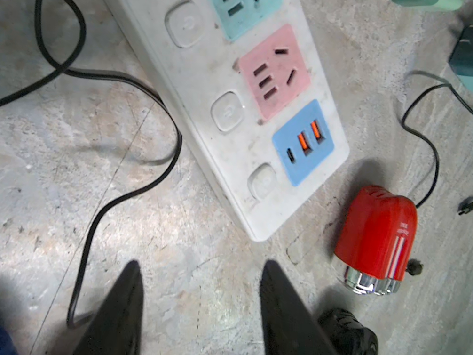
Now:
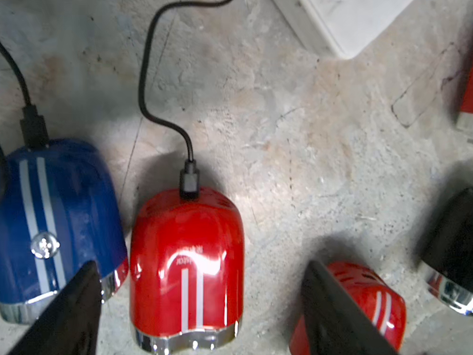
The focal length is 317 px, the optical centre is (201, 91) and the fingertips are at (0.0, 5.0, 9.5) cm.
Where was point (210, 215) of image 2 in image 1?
out of view
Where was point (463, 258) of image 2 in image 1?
out of view
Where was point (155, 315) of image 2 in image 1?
out of view
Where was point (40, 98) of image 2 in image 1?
out of view
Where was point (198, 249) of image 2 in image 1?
out of view
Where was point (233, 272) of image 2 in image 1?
out of view
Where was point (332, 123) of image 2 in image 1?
[239, 267]
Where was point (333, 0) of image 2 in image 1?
[254, 200]
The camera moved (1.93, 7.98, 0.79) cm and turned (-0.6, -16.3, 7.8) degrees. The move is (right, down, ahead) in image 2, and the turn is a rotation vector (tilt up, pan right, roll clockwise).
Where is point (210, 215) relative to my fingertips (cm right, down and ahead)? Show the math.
Same point in image 1: out of view, so can't triangulate
Estimated depth ≈ 14.5 cm
Right of the camera ≈ 0.4 cm
Down from the camera ≈ 5.3 cm
Offset = (right, down, depth) − fingertips = (0.4, 5.3, 14.5) − (0.0, 5.0, 9.5) = (0.4, 0.3, 5.0) cm
Would closing now pinch that exact spot? no
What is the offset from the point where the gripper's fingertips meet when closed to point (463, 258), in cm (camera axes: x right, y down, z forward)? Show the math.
Same point in image 1: out of view, so can't triangulate
Estimated depth ≈ 18.0 cm
Right of the camera ≈ 15.0 cm
Down from the camera ≈ 8.9 cm
Offset = (right, down, depth) − fingertips = (15.0, 8.9, 18.0) − (0.0, 5.0, 9.5) = (15.0, 3.9, 8.5) cm
Would closing now pinch that exact spot? no
